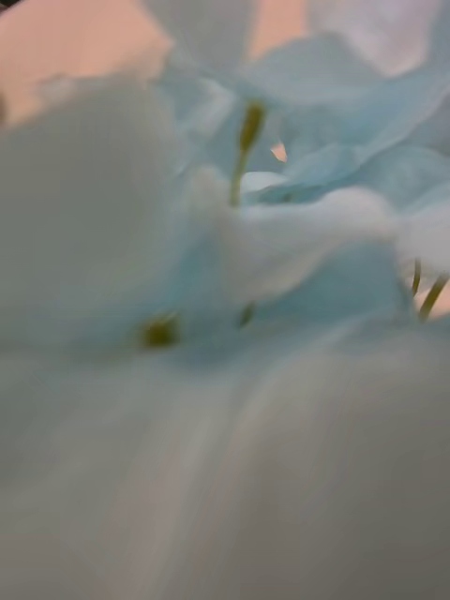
Question: What's the z-distance of point (x=56, y=37) from the camera?
Answer: Around 40.1 cm.

Question: Determine whether point (x=22, y=92) is positioned farther from the camera than point (x=88, y=35).
Answer: yes

Question: i need the depth for point (x=54, y=25)
Answer: It's about 40.3 cm away.

Question: Estimate the camera's range to point (x=115, y=47).
Answer: 34.9 cm, roughly.

Question: Find the distance between point (x=295, y=7) and the camera.
Answer: It's roughly 25.1 cm from the lens.

